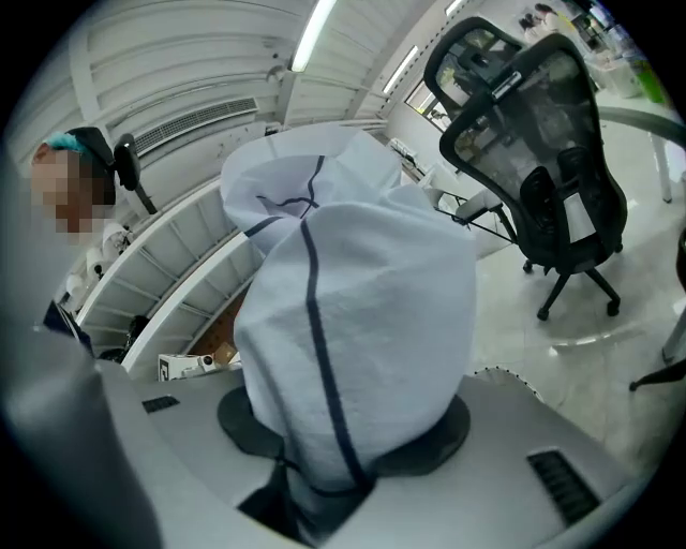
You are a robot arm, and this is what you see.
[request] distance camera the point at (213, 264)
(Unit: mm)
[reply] approximately 613 millimetres
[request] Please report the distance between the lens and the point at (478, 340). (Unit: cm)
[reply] approximately 79.5 centimetres
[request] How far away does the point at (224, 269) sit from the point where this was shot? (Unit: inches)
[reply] approximately 31.1 inches
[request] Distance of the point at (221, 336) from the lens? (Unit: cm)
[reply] approximately 101.1 centimetres
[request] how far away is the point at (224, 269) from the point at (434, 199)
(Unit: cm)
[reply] approximately 170.3 centimetres
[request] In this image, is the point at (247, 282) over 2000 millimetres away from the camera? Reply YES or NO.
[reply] NO
